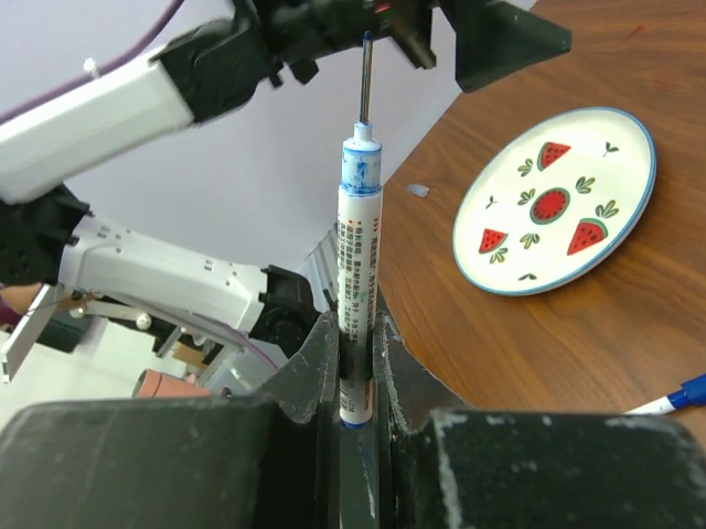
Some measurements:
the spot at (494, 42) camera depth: 303 mm
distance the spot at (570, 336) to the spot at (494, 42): 232 mm
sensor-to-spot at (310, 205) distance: 769 mm
